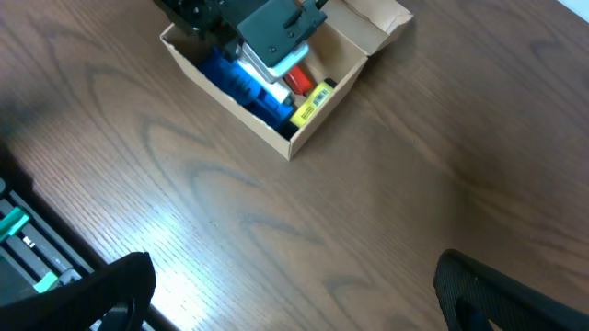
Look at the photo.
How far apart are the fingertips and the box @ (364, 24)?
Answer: From the fingertips, the distance to the box comes to 39.2 cm.
